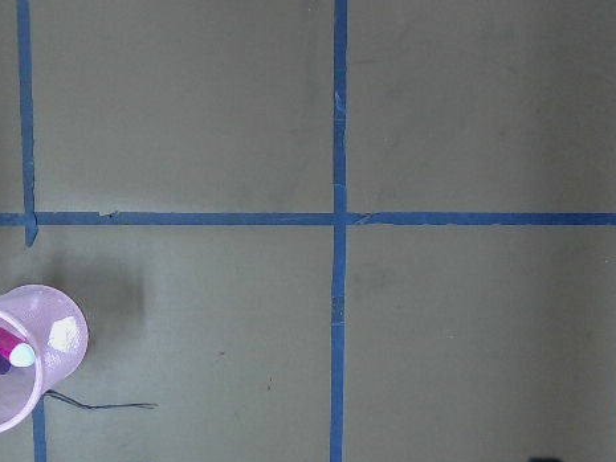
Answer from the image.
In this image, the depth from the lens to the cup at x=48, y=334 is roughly 43.4 centimetres.
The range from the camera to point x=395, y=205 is 48.2 centimetres.
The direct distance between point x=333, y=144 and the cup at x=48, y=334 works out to 25.3 centimetres.
